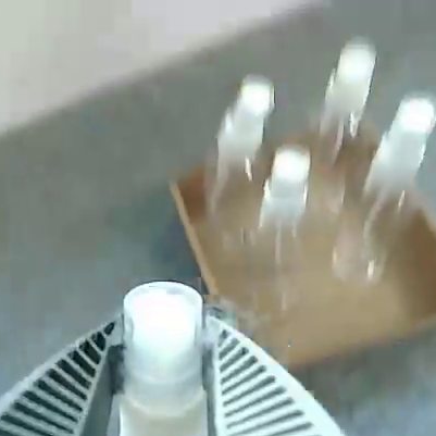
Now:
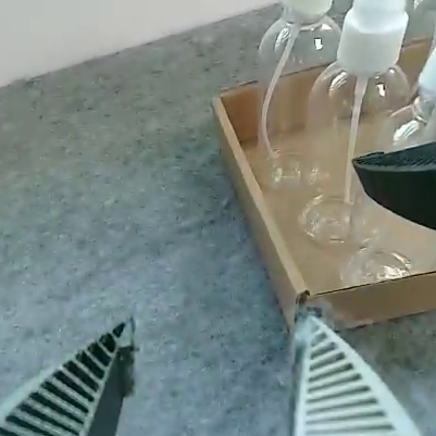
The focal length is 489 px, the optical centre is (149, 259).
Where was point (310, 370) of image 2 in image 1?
on the gripper
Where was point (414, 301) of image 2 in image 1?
[324, 356]
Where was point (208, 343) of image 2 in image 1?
hidden
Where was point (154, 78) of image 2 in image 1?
[118, 140]
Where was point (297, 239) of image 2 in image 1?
[243, 300]
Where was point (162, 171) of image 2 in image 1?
[134, 237]
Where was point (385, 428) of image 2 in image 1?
on the gripper
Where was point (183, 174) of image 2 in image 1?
[151, 240]
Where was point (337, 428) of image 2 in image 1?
on the gripper
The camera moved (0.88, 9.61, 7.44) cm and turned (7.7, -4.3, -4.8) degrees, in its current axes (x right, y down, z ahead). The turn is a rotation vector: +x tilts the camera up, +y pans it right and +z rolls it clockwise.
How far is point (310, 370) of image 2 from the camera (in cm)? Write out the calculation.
Same point in image 1: it moves with the camera, so can't triangulate
Depth by eye ≈ 10.3 cm
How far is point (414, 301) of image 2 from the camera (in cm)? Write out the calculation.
Same point in image 1: (324, 356)
Lens distortion: small
With the camera's turn undone = (324, 356) rotated by (-7.7, 4.3, 4.8) degrees = (362, 448)
Disparity in y = 448 - 301 = 147 px
Pixels from centre = 448 - 259 = 189 px
Depth = (focal length × move down - pixels from centre × move ahead) / disparity = (489 × 9.61 - 189 × 7.44) / 147 = (4699.29 - 1406.16) / 147 = 3293.13 / 147 = 22.4 cm
